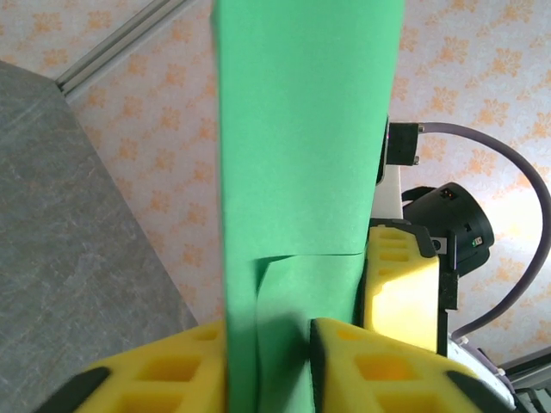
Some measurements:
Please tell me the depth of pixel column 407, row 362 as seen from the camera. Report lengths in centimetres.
around 6.7 centimetres
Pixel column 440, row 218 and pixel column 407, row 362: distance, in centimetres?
around 19.7 centimetres
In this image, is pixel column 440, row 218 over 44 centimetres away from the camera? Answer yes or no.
no
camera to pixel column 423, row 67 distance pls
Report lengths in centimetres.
around 66.1 centimetres
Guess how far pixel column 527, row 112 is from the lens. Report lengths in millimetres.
around 637 millimetres
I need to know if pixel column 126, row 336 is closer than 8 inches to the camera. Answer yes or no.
no
